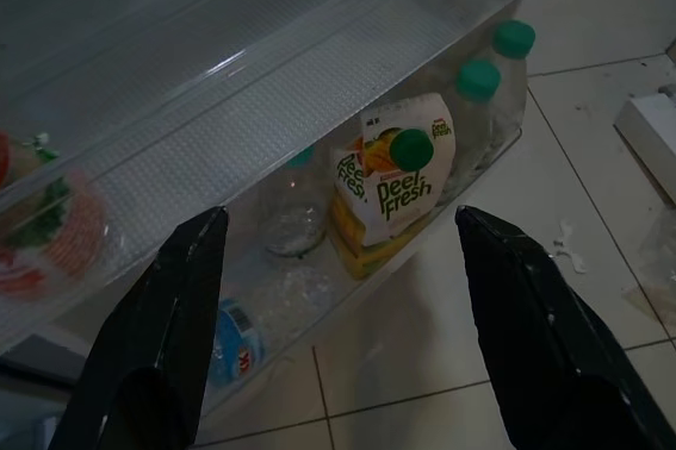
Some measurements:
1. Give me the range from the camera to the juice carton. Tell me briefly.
Approximately 0.316 m.
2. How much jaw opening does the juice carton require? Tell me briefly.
Around 0.074 m across.
